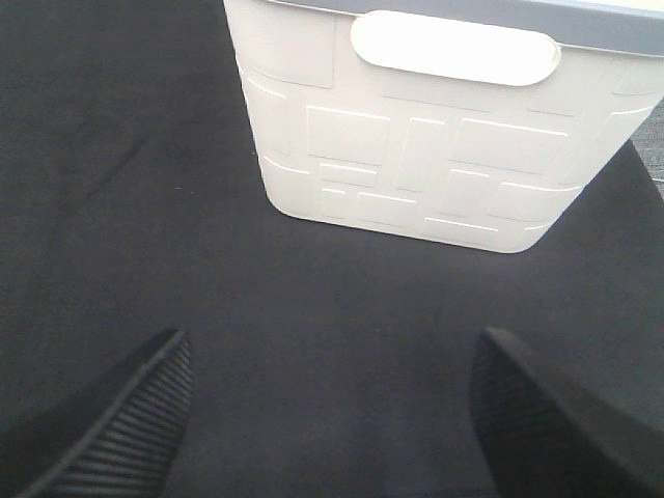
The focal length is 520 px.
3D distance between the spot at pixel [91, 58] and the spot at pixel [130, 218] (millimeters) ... 195
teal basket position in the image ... no teal basket in view
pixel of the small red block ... no small red block in view
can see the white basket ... true
